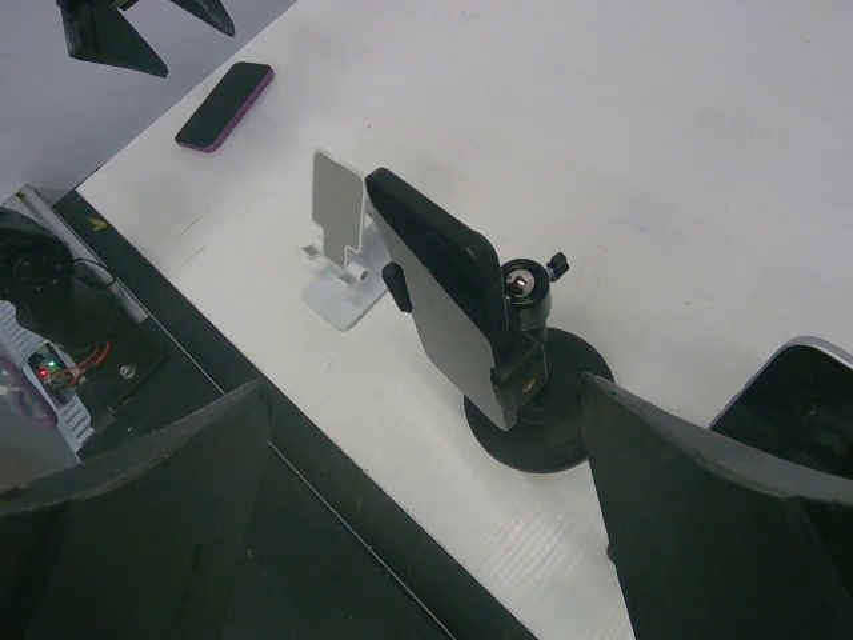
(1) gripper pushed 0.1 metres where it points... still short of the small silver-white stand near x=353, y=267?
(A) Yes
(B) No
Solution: (A)
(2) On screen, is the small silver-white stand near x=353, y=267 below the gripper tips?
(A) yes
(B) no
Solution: (B)
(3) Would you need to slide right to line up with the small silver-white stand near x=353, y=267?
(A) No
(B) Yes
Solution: (A)
